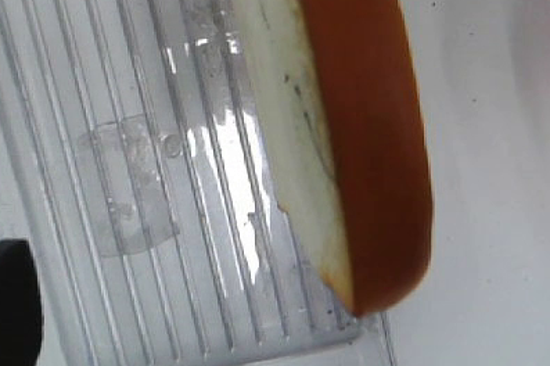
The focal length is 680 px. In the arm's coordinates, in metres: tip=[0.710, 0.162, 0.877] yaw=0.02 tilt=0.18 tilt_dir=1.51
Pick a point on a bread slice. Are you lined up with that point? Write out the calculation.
Bread slice: at (322, 33)
Where the gripper would land: (303, 213)
Gap right in the picture ≈ 0.002 m
Gap up in the picture ≈ 0.044 m
Picture right, in the arm's axes = (cos(yaw), sin(yaw)) = (cos(0.02), sin(0.02)) = (1.000, 0.020)
Picture up, in the arm's axes = (-sin(yaw), cos(yaw)) = (-0.020, 1.000)
Move = gap right × picture right + gap up × picture up = 0.002 × (1.000, 0.020) + 0.044 × (-0.020, 1.000) = (0.001, 0.044) m
New position = tip + move = (0.710, 0.162) + (0.001, 0.044) = (0.711, 0.206) m
Distance to move = √(0.001² + 0.044²) = 0.044 m
Lined up (within 0.02 m)? 0.044 ≥ 0.02, so no
